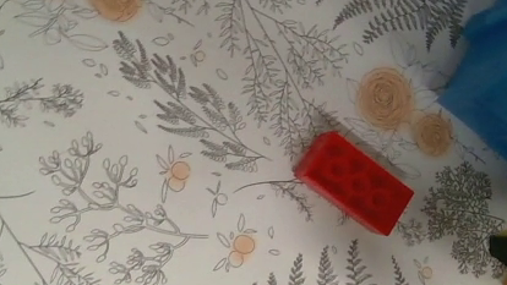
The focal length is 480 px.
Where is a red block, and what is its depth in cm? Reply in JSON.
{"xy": [353, 179], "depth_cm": 27.7}
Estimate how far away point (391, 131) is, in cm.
30.5
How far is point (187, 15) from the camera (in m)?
0.277
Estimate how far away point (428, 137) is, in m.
0.311
